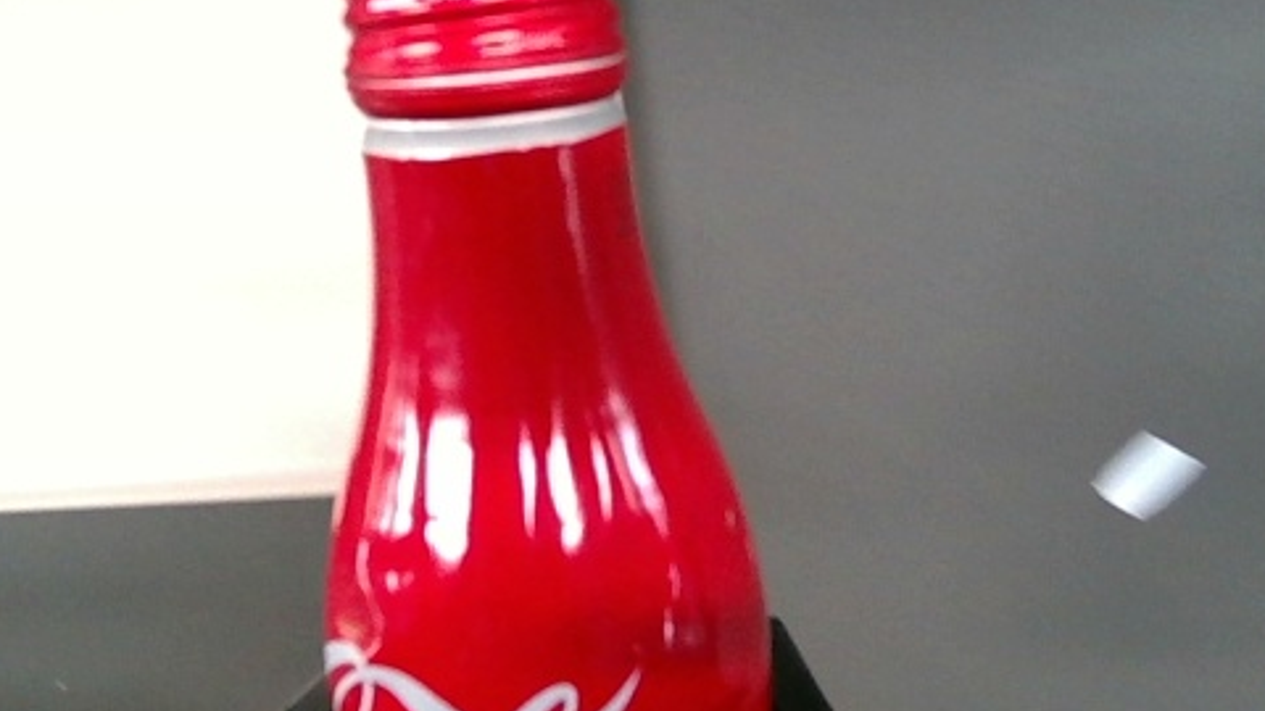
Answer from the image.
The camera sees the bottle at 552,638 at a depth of 0.09 metres.
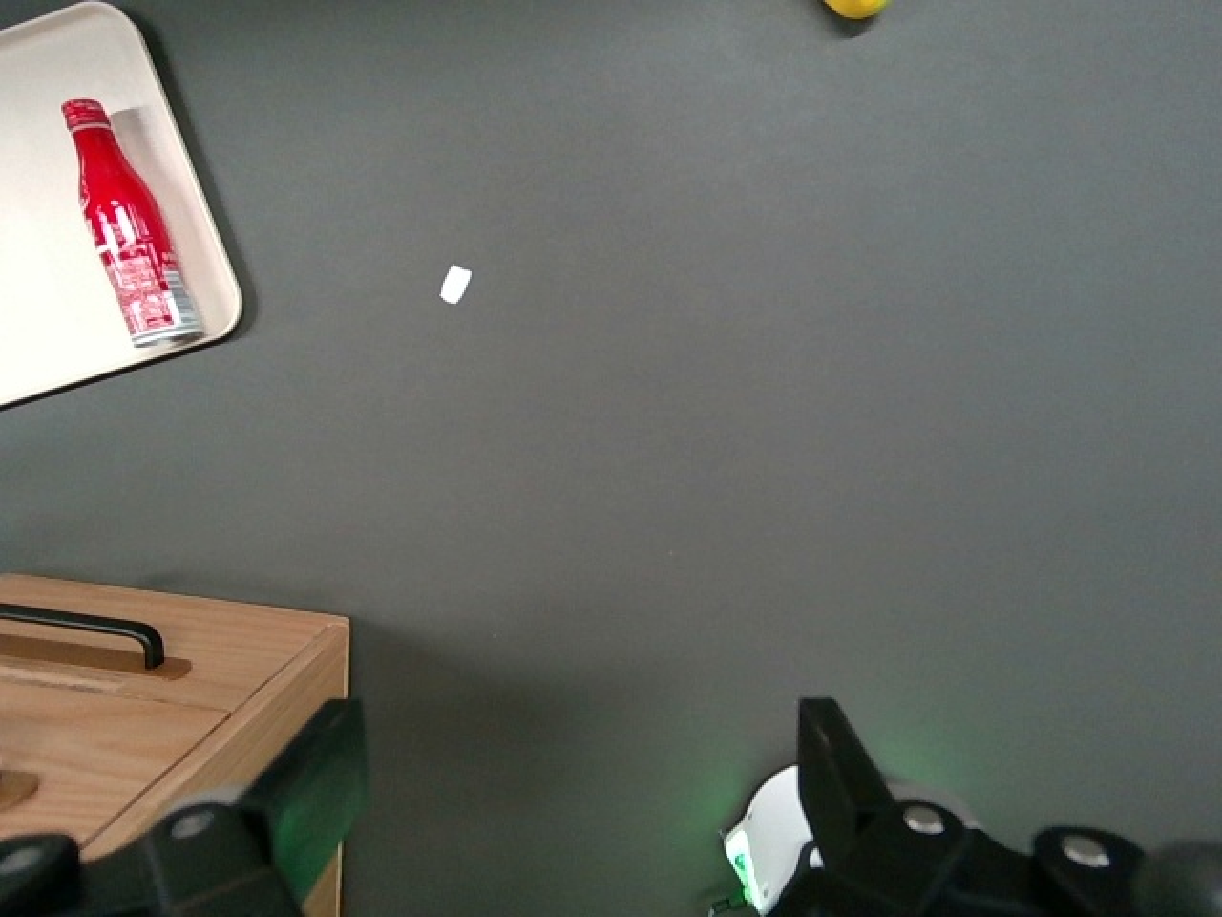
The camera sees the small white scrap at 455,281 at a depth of 0.61 metres.
